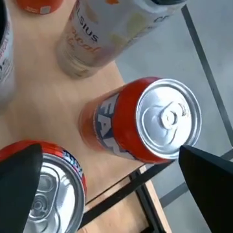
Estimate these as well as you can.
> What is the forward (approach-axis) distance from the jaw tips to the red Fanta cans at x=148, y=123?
about 32 millimetres
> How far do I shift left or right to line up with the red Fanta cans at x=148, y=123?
right 24 millimetres
